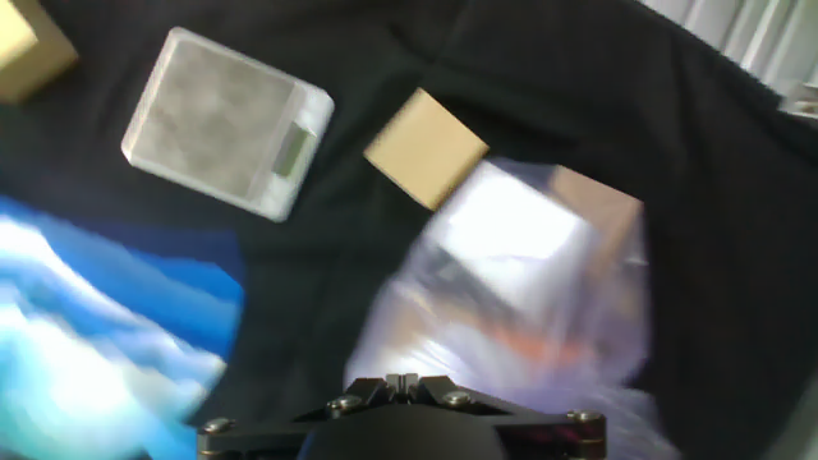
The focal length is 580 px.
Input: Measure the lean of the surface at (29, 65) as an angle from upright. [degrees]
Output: 1 deg.
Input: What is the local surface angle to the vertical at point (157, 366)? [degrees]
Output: 89 deg.
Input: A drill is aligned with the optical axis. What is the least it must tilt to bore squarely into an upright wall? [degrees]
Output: 85 deg.
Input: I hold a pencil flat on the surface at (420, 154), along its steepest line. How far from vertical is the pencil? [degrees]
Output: 88 deg.
